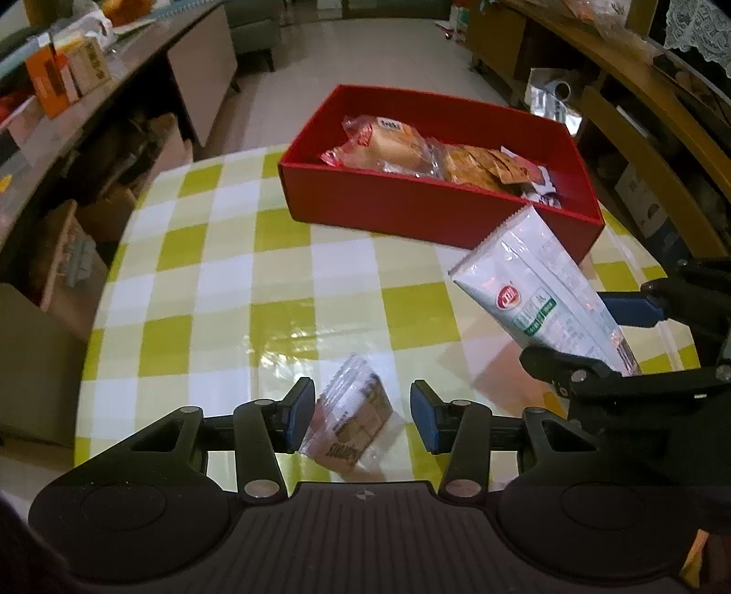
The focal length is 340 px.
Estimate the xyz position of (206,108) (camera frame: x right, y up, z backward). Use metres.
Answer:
(-0.396, 0.501, -0.678)

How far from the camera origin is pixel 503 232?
0.161m

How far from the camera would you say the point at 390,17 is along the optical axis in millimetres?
1611

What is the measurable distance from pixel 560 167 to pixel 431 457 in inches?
13.27

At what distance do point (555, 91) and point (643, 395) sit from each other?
903mm

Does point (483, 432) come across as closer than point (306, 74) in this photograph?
Yes

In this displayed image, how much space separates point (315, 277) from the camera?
0.947 feet

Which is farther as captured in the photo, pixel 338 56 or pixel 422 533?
pixel 338 56

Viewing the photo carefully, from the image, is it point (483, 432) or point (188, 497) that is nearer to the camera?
point (188, 497)

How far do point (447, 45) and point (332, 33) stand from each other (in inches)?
24.70

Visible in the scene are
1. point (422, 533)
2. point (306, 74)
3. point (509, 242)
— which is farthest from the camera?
point (306, 74)

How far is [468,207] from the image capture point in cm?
25.6

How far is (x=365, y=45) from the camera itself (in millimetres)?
1265

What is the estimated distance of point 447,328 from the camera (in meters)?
0.264

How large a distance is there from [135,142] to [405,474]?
697 millimetres

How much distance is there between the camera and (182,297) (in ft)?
0.925

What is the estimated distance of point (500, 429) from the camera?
91mm

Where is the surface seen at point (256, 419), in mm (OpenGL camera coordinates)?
(-32, -32, -92)

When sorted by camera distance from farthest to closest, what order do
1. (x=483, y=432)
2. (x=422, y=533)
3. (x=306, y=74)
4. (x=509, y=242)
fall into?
(x=306, y=74) → (x=509, y=242) → (x=483, y=432) → (x=422, y=533)

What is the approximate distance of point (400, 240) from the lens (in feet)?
1.005

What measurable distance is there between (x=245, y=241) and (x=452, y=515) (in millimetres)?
308

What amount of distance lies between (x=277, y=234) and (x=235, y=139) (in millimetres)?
747

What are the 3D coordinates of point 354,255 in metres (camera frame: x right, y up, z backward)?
(-0.010, 0.047, -0.300)
